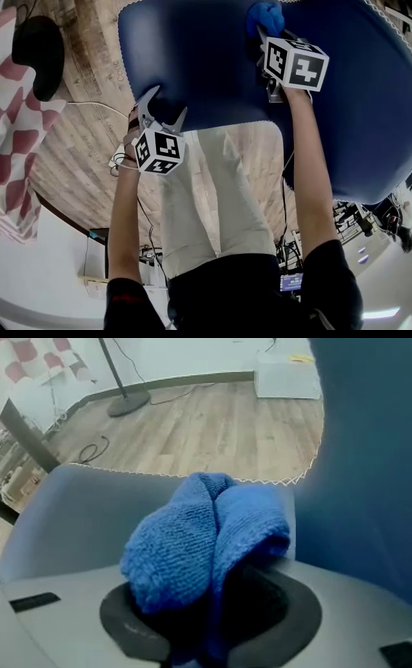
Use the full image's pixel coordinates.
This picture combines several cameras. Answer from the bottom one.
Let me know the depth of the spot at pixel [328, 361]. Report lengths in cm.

The spot at pixel [328, 361] sits about 5.1 cm away.

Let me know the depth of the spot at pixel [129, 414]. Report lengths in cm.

The spot at pixel [129, 414] sits about 112.6 cm away.

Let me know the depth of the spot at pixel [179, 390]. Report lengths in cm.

The spot at pixel [179, 390] sits about 121.0 cm away.

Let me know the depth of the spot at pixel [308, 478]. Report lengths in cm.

The spot at pixel [308, 478] sits about 11.7 cm away.

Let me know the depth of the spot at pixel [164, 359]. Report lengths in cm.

The spot at pixel [164, 359] sits about 106.0 cm away.

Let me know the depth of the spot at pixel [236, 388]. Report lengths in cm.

The spot at pixel [236, 388] sits about 108.5 cm away.

